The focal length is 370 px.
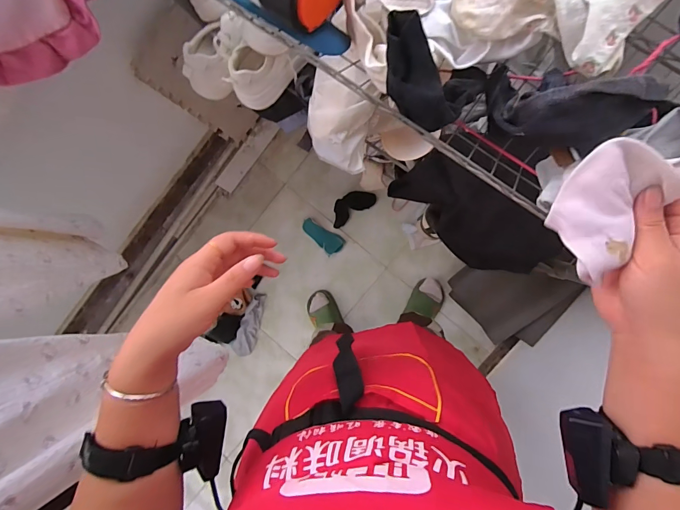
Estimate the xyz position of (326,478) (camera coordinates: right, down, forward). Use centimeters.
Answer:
(-0.9, 15.4, 25.2)

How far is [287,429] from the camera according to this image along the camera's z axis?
1.315 feet

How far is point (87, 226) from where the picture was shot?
729 mm

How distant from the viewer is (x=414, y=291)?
133.8 cm

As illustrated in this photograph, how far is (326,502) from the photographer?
231 millimetres

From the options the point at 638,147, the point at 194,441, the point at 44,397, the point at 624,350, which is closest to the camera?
the point at 638,147

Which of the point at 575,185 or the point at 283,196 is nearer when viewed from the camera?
the point at 575,185

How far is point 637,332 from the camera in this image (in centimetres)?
29.1

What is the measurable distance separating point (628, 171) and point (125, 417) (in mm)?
444

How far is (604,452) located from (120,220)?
133.8cm

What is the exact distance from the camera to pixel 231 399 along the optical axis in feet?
4.677

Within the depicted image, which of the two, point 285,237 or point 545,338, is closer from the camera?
point 545,338

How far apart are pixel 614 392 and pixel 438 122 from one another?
0.300m

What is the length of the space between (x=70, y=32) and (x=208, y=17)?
24.0 cm

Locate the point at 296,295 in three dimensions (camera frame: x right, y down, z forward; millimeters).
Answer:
(-168, 156, 1409)

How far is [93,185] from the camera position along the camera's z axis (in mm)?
1009

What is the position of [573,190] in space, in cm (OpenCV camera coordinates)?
(18.7, -5.2, 29.4)

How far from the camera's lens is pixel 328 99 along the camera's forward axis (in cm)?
65.5

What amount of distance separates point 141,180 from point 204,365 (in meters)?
0.786

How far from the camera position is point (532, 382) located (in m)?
1.127

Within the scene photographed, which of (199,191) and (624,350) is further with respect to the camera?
(199,191)

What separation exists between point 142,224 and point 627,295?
1410 mm

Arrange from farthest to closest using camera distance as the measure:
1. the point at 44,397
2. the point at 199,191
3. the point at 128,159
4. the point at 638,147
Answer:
the point at 199,191 → the point at 128,159 → the point at 44,397 → the point at 638,147
